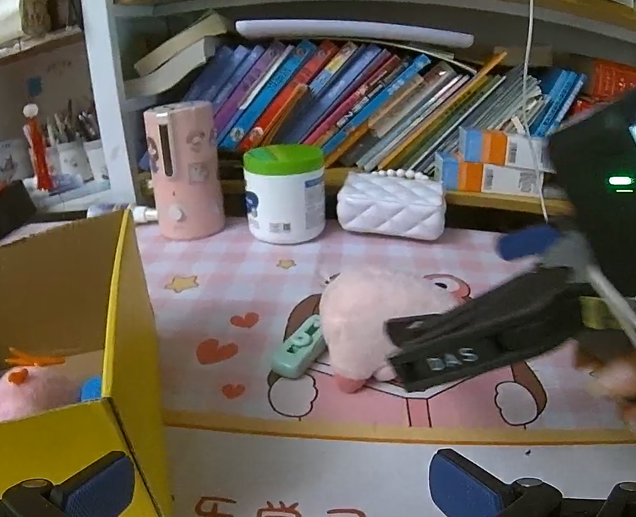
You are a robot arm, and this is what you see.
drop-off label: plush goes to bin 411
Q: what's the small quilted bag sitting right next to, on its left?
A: a tub with a lid
Q: does the camera sit more than 9.7 in from the white quilted pouch at pixel x=392, y=207
Answer yes or no.
A: Yes.
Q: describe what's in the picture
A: A black gripper arm reaches toward a plush toy on a checked desk mat, with a cardboard box at the left and a shelf of books behind.
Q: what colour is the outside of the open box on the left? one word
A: Yellow
Q: Which is closer: the green lid at pixel x=284, y=159, point x=499, y=19?
A: The green lid at pixel x=284, y=159.
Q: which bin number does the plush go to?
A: The plush goes to bin 411.
Q: is the pink plush toy at pixel x=364, y=317 closer than 5.2 in to the camera
Answer yes or no.
A: No.
Q: Roughly how far is the bookshelf at pixel x=408, y=90 from the pink cylinder at pixel x=185, y=172 in the actual scene? Report lengths in inches.
A: 12.7 in.
